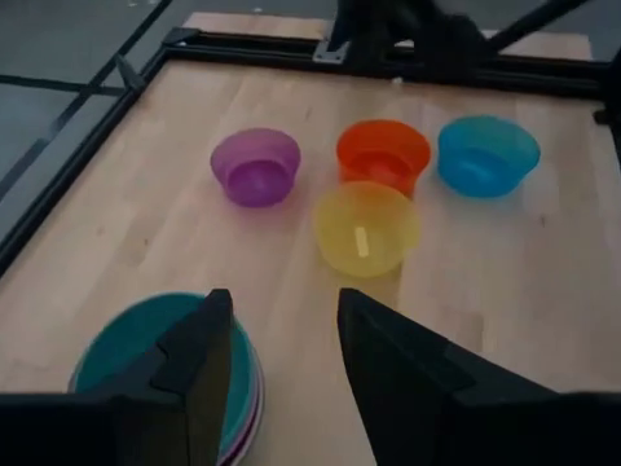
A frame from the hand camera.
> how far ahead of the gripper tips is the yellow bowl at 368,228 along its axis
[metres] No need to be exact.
0.39 metres.
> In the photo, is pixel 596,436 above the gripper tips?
No.
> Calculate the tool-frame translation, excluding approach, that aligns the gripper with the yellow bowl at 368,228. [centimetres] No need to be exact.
Right 13 centimetres / down 11 centimetres.
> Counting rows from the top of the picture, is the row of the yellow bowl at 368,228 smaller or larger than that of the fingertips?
Smaller.
